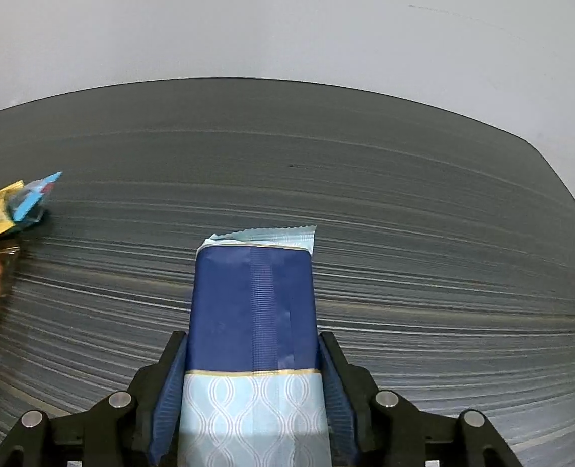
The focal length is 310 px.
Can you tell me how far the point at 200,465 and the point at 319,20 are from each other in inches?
15.78

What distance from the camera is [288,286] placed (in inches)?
4.49

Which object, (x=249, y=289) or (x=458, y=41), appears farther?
(x=458, y=41)

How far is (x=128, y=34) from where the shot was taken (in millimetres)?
305

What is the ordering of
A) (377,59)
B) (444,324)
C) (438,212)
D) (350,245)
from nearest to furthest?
(444,324), (350,245), (438,212), (377,59)

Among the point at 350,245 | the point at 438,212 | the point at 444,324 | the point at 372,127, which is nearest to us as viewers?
the point at 444,324

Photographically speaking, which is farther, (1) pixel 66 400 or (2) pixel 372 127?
(2) pixel 372 127

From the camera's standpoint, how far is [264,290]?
111 millimetres

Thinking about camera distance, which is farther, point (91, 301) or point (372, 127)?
point (372, 127)

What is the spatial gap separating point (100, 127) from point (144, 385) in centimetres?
28.3

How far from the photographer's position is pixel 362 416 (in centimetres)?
6.6

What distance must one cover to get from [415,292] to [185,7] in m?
0.381

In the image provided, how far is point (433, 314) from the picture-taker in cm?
14.6

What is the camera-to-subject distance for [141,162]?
0.214 m

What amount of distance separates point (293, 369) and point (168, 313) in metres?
0.069

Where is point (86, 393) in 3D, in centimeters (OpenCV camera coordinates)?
(-8.5, 6.8, 9.9)

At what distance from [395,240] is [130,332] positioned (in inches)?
6.03

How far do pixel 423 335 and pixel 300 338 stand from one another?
0.244 feet

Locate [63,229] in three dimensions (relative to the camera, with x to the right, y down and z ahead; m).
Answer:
(-0.142, -0.005, 0.161)

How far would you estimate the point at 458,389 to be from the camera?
0.118m

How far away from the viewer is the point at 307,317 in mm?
107

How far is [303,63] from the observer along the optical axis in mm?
343

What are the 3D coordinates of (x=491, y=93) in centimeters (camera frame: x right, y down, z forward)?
(29.2, -20.0, 33.5)
